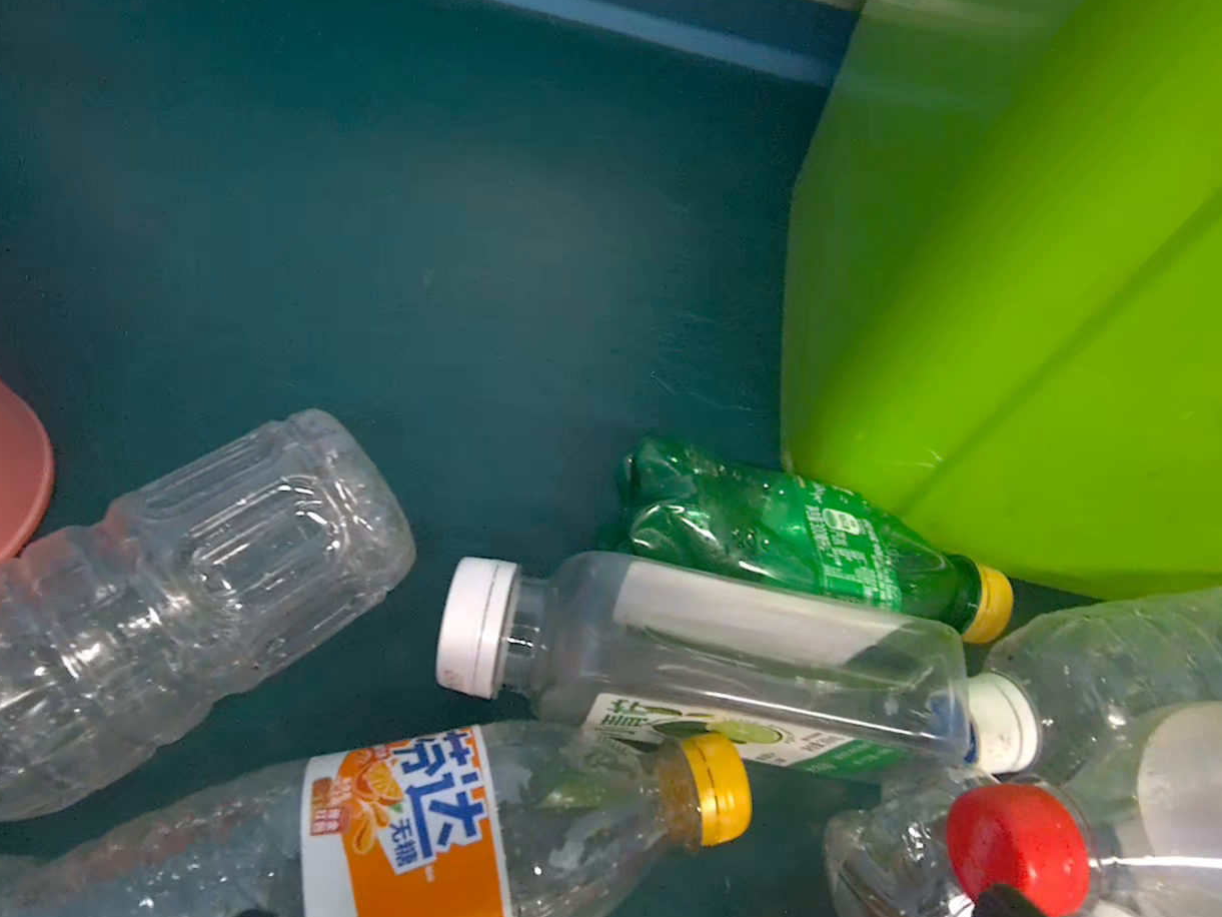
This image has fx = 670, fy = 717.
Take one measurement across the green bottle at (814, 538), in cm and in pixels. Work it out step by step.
True size ≈ 15.5 cm
Edge pixels: (621, 487), (1011, 590)
Size in pixels = sqrt((1011 - 621)^2 + (590 - 487)^2) = 403 px
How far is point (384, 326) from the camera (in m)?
0.288
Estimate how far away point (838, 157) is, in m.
0.308
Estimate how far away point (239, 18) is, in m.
0.351
